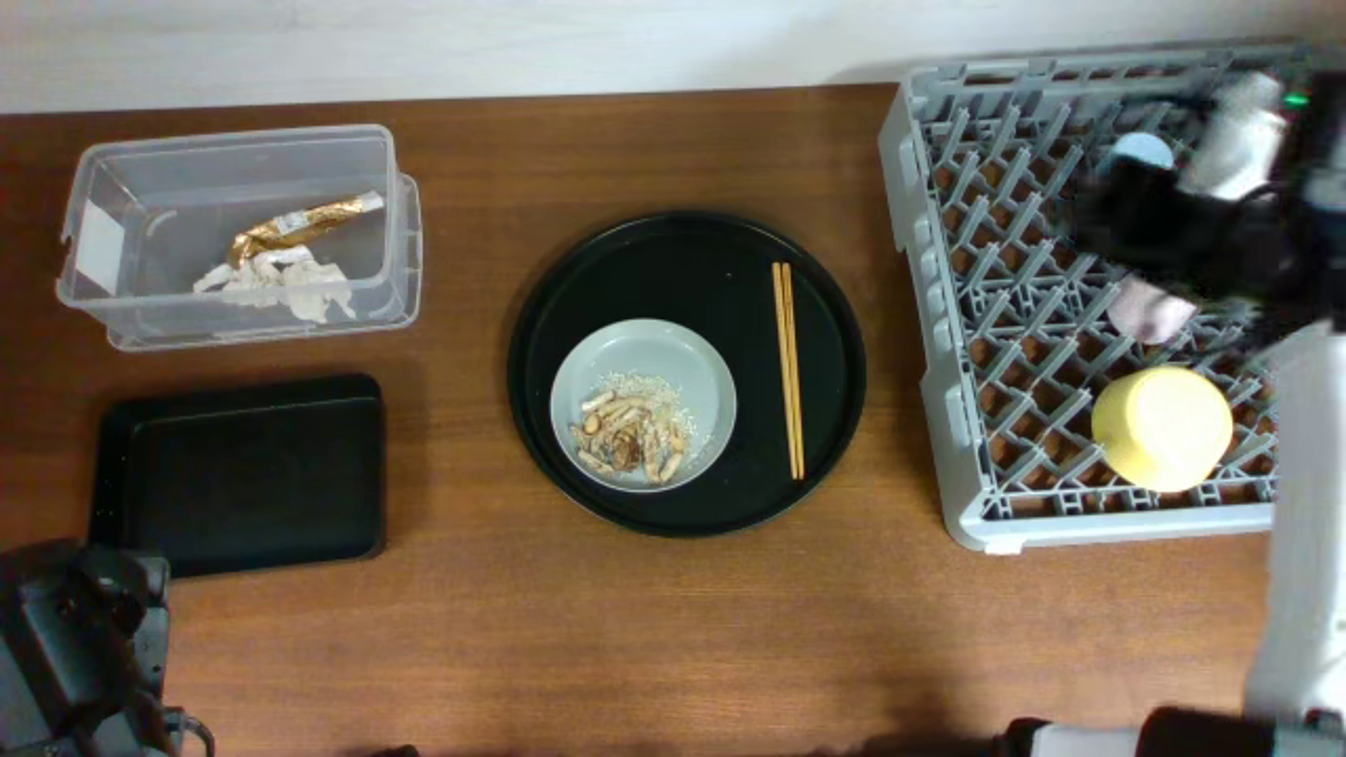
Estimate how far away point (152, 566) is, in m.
0.48
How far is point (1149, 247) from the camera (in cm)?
61.5
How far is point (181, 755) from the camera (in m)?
0.38
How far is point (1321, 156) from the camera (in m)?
0.49
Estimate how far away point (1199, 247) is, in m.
0.57
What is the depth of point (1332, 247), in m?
0.45
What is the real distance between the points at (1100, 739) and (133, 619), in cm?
55.3
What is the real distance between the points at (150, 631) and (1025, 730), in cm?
58.5
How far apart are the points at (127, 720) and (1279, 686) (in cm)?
47.2
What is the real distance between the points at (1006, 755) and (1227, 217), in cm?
40.4
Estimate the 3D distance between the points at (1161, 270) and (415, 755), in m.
0.62
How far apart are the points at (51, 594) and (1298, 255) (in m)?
0.55
